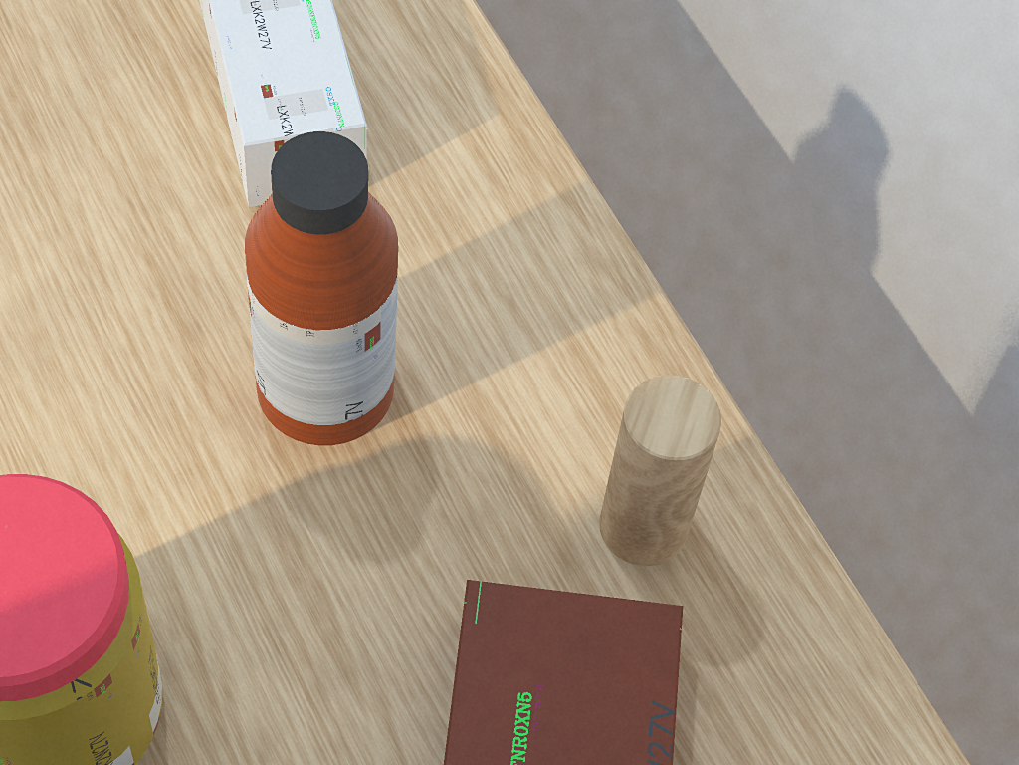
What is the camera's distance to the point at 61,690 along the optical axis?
0.590 m

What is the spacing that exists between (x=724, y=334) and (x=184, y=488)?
396mm

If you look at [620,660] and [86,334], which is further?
[86,334]

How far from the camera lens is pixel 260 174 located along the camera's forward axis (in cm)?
76.6

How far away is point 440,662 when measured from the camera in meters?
0.694

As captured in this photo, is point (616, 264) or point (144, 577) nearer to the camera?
point (144, 577)

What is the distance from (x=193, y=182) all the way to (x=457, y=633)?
0.211 m

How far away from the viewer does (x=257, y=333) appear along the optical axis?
0.691 metres

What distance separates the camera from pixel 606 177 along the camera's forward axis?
1108 millimetres

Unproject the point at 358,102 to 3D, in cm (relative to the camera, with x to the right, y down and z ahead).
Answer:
(-5.6, -10.4, 76.2)

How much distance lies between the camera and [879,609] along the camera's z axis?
39.29 inches

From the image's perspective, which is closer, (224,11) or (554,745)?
(554,745)

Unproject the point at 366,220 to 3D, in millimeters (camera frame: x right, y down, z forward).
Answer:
(-45, -51, 648)

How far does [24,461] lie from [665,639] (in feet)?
0.767

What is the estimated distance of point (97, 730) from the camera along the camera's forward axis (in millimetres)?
618

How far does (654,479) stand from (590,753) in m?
0.089

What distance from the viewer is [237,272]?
0.768 m
